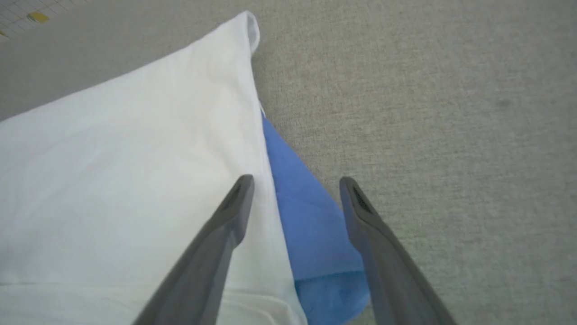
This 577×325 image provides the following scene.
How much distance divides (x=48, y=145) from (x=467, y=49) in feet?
1.037

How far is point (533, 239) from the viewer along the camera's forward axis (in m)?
0.095

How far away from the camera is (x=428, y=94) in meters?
0.123

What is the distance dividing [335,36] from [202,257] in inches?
6.05

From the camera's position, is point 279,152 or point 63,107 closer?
point 279,152

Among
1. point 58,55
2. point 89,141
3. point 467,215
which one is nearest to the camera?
point 467,215

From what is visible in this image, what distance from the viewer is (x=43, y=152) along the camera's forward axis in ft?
0.579

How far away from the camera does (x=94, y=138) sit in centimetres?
16.6

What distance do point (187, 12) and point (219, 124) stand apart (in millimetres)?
138

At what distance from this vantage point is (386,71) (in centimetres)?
13.3

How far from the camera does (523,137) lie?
0.107 metres

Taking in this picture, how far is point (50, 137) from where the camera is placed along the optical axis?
0.588 ft

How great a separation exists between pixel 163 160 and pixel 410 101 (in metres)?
0.157

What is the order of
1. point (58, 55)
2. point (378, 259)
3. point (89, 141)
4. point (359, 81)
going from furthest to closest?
point (58, 55)
point (89, 141)
point (359, 81)
point (378, 259)

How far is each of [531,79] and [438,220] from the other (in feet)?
0.310

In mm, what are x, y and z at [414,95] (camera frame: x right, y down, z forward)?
(72, -38, 125)

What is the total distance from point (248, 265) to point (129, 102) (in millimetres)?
153

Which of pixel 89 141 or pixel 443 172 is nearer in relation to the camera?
pixel 443 172

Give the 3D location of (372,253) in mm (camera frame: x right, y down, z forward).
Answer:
(27, 29, 71)

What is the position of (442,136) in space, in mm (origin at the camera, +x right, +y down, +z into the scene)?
(81, -14, 115)

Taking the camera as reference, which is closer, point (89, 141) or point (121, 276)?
point (121, 276)

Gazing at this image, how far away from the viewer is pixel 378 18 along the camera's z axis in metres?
0.148

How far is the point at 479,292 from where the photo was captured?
9.4cm
